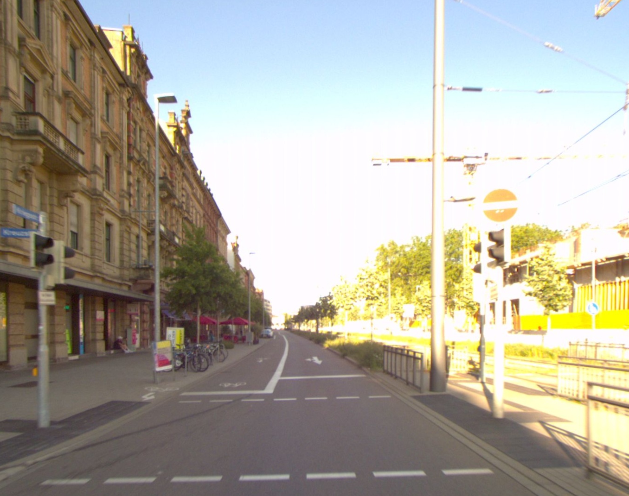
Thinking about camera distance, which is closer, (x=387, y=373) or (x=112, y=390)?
(x=112, y=390)

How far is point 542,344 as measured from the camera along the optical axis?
2207cm

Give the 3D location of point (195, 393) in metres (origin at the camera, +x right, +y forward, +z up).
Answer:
(-3.28, 10.96, -3.98)

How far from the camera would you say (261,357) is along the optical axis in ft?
78.8

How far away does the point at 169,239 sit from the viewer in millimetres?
32742

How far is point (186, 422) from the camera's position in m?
7.41

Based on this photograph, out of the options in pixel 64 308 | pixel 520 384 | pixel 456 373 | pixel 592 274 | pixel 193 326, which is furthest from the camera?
pixel 592 274

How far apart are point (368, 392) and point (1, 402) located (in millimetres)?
8381

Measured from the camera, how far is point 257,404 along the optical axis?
915 cm

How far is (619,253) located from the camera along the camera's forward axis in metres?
38.0

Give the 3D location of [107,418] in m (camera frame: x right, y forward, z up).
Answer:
(-4.07, 7.64, -3.31)

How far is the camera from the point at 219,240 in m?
66.2

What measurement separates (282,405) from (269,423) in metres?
1.80

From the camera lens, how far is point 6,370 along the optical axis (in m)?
13.7

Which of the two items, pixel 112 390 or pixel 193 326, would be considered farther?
pixel 193 326

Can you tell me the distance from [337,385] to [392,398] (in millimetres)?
2440

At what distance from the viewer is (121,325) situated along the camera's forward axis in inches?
975

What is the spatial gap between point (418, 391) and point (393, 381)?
70.5 inches

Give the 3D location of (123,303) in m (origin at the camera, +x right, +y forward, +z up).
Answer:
(-11.57, 25.03, -3.36)

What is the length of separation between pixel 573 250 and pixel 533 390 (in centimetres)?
4347

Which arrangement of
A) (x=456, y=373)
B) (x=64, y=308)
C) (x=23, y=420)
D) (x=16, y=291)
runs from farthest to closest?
(x=64, y=308) → (x=16, y=291) → (x=456, y=373) → (x=23, y=420)

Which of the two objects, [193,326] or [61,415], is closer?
[61,415]

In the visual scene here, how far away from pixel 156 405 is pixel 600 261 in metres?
44.1
